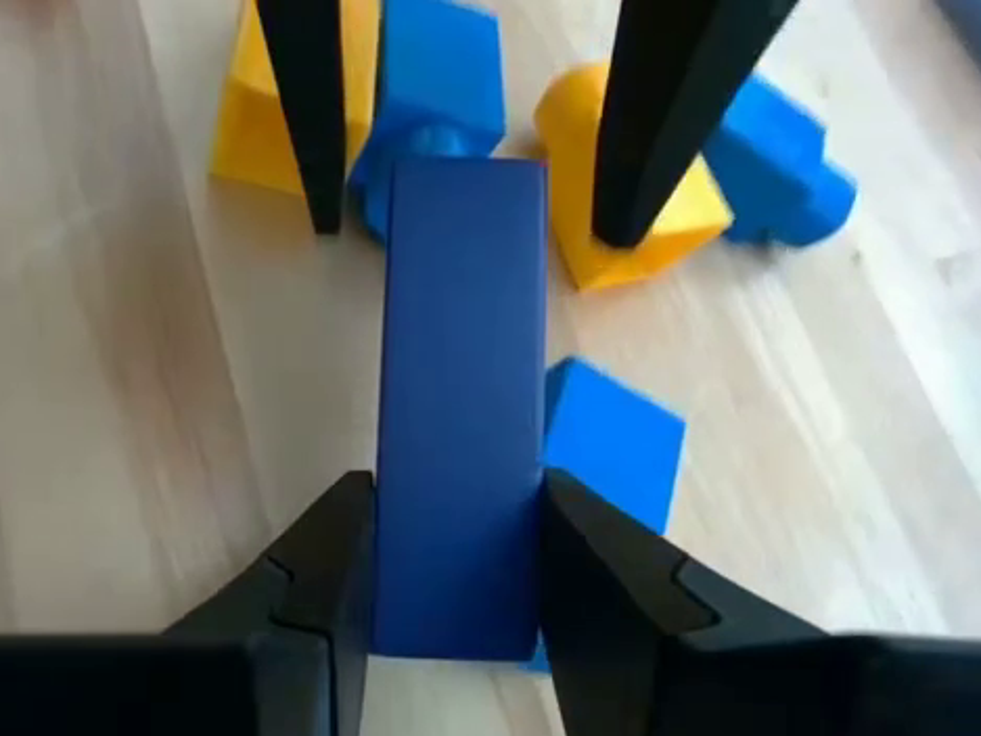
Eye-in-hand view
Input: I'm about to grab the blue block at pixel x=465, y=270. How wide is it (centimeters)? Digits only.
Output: 2.4
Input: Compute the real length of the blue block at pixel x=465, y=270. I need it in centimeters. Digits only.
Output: 7.4
